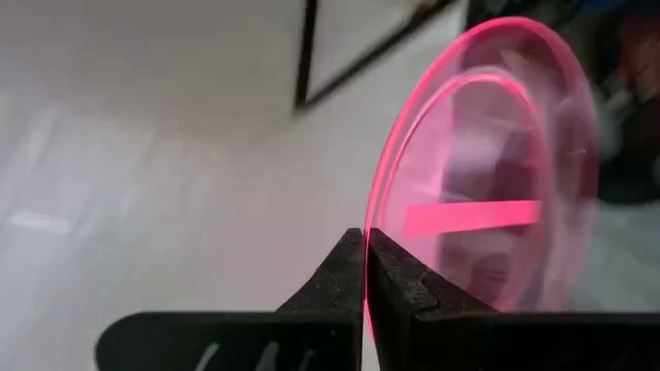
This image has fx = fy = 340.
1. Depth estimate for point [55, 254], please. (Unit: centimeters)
17.6 cm
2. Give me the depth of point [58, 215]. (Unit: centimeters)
17.9 cm
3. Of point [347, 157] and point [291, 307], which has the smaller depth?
point [291, 307]
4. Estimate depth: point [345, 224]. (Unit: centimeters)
28.4 cm
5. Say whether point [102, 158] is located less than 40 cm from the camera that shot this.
yep
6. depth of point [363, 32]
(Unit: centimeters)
32.1 cm
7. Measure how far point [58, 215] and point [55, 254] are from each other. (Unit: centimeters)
2.0 cm
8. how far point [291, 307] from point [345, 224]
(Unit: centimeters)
22.6 cm
